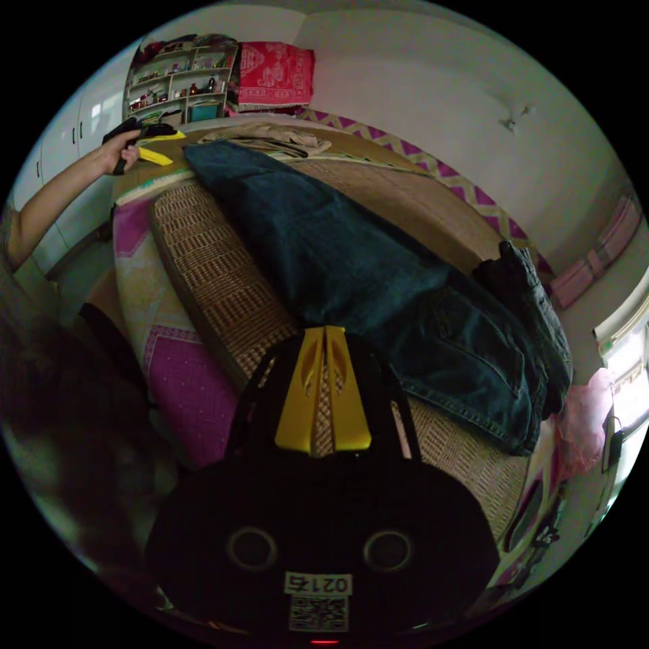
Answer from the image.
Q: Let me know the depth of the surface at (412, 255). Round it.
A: 0.34 meters.
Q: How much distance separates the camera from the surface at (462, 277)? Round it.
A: 0.34 meters.
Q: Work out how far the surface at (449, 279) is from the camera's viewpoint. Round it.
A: 0.33 meters.
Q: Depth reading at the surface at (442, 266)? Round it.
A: 0.35 meters.
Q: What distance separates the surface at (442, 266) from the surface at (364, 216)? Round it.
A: 0.19 meters.
